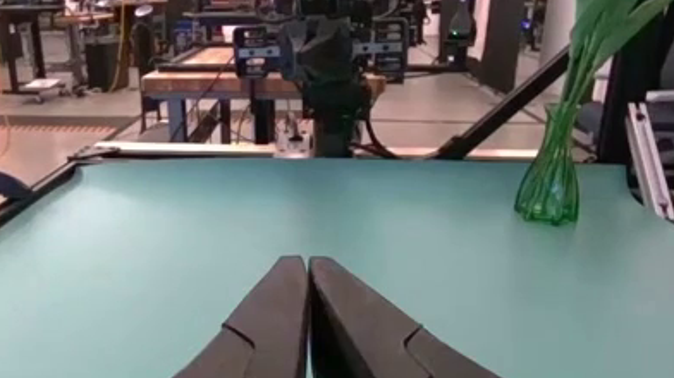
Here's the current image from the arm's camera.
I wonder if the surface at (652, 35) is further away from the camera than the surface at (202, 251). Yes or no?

Yes.

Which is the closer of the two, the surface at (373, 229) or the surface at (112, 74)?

The surface at (373, 229).

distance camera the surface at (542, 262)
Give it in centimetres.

Approximately 54.8cm.

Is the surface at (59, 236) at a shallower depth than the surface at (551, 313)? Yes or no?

No.

